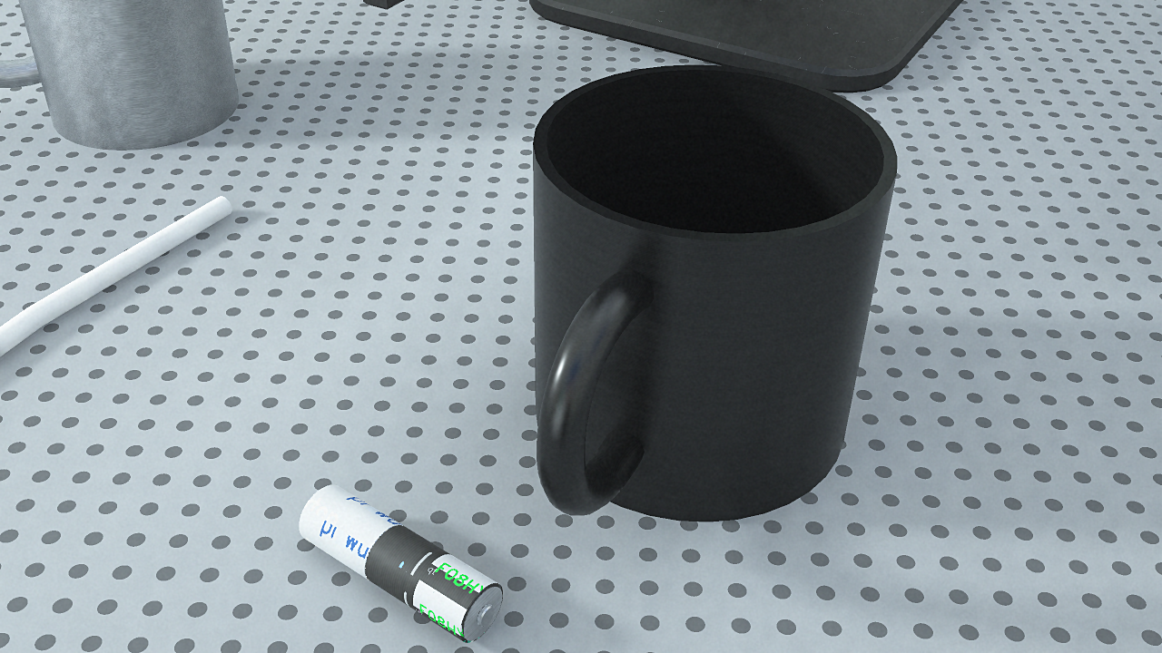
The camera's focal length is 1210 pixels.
Between the spot at pixel (901, 494) and the spot at pixel (452, 589), the one that lies farther from the camera is the spot at pixel (901, 494).
The mug at (705, 308) lies at roughly 25.5 cm from the camera.
The distance from the camera to the spot at pixel (865, 347) is 35.0 cm.
The depth of the spot at pixel (660, 8) exceeds that of the battery at (401, 562) by 25.6 cm.
From the mug at (705, 308) to the battery at (401, 562) it is 8.6 cm.
Between the spot at pixel (30, 585) and the spot at pixel (429, 379), the one closer to the camera is the spot at pixel (30, 585).
